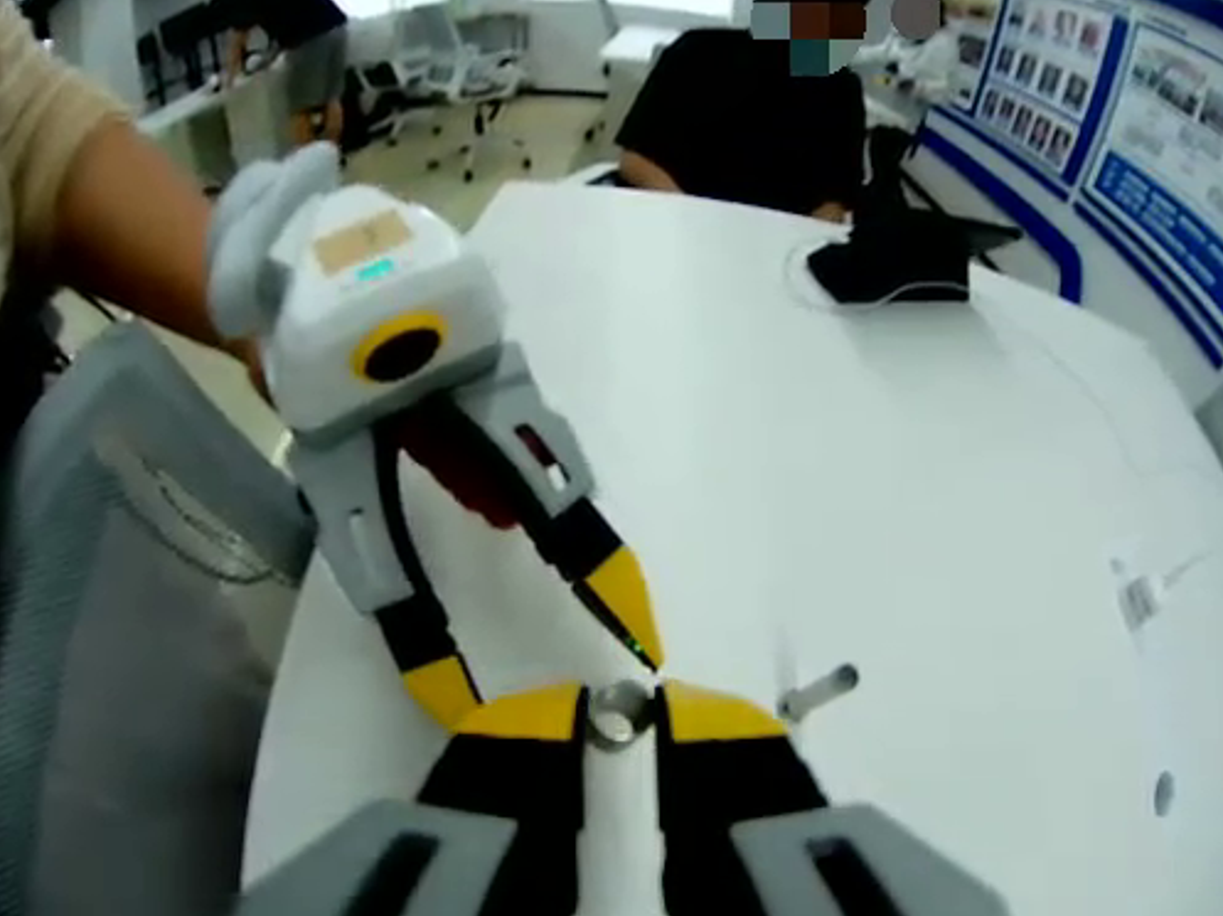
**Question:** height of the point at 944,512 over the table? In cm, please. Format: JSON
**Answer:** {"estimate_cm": 0.0}

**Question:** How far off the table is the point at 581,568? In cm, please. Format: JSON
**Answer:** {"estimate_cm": 8.3}

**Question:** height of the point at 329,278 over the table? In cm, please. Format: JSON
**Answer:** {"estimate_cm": 17.8}

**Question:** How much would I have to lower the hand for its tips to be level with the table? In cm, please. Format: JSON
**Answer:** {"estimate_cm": 10.8}

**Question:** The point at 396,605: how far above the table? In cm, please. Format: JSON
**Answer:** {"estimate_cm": 9.0}

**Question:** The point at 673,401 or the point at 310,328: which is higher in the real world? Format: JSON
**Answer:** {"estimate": "point at 310,328"}

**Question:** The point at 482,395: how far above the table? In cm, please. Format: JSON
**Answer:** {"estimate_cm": 11.4}

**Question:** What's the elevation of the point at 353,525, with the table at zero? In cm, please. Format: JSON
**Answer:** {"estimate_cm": 10.2}

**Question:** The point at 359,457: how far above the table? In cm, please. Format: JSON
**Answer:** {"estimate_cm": 11.2}

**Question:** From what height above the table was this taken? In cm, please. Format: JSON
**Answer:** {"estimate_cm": 24.3}

